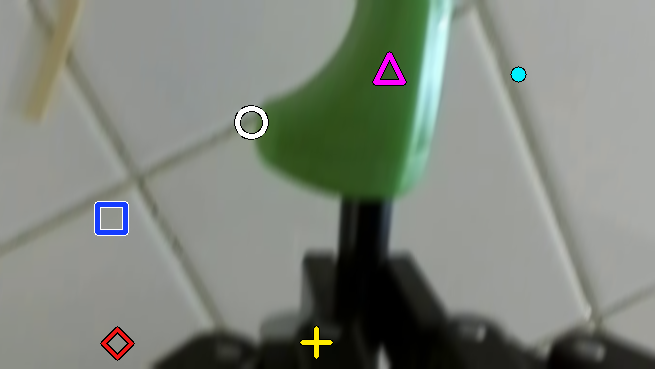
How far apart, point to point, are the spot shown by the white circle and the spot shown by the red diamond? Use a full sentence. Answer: A string stretched from the spot shown by the white circle to the spot shown by the red diamond would measure 8.0 centimeters.
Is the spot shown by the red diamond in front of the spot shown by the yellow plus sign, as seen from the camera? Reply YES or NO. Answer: NO
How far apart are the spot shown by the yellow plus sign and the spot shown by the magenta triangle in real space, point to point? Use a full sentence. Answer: The spot shown by the yellow plus sign and the spot shown by the magenta triangle are 5.3 centimeters apart.
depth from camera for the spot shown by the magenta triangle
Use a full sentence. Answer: The spot shown by the magenta triangle appears at a camera distance of 13.7 centimeters.
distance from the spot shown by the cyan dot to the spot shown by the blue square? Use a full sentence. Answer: The actual distance between the spot shown by the cyan dot and the spot shown by the blue square is close to 12.7 centimeters.
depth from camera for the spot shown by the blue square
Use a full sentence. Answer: The spot shown by the blue square lies at roughly 20.2 centimeters from the camera.
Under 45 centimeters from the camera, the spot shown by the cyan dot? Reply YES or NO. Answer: YES
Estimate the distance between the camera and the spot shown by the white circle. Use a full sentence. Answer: Looking through the camera, the spot shown by the white circle is about 20.5 centimeters away.
